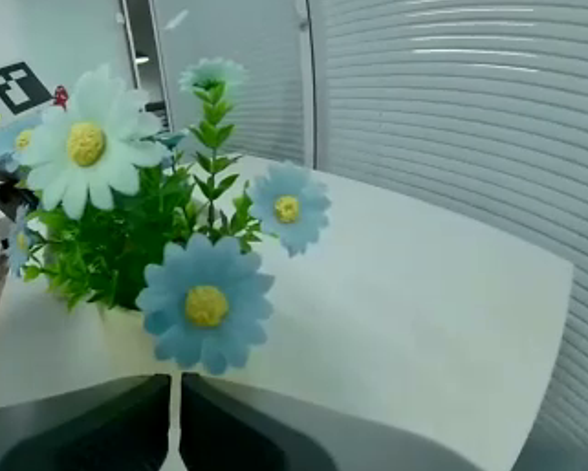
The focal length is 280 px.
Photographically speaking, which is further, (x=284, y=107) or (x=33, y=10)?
(x=33, y=10)

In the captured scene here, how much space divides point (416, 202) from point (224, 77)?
1.334 ft

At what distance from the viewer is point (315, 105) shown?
67.7cm

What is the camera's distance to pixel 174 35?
1.08m

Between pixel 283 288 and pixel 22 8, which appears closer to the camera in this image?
pixel 283 288

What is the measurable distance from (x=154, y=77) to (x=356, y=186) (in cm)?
231.5

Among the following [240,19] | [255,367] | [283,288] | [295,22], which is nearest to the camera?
[255,367]

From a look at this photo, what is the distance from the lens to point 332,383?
0.18 m

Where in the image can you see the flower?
(141, 209)

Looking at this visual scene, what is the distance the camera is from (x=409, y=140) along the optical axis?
557 millimetres

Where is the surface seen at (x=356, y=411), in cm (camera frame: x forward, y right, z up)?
(16.4, 4.5, -10.6)

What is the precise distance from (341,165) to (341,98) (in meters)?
0.16

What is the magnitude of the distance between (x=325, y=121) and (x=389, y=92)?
18.4 cm

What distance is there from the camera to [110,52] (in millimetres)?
1693

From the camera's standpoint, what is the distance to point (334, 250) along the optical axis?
0.33 meters

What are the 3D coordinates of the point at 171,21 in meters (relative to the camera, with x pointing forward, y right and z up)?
(1.056, -0.496, 1.051)

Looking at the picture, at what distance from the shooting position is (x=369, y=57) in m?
0.55

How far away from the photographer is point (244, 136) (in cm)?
95.4
